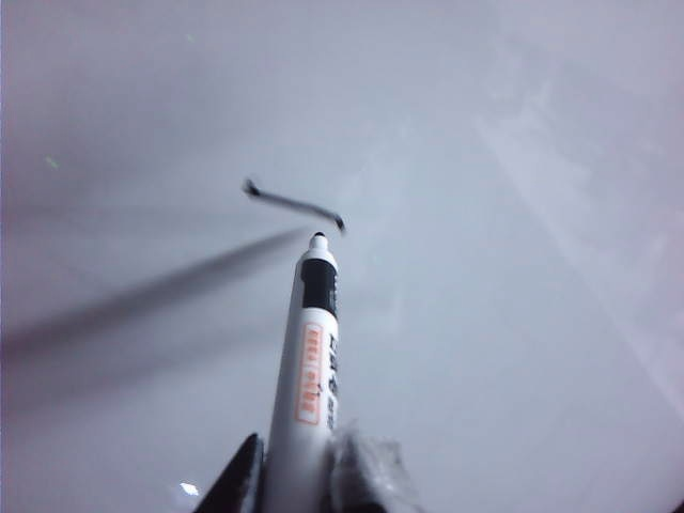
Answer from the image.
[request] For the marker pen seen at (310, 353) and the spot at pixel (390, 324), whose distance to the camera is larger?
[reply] spot at pixel (390, 324)
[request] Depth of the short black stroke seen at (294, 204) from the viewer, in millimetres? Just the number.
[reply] 205
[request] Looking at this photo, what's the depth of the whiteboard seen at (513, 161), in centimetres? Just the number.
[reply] 19
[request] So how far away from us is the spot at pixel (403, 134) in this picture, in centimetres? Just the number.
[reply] 19
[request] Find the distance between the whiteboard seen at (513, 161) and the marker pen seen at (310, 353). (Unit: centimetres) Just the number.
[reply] 12
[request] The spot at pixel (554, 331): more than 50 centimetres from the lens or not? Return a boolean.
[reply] false
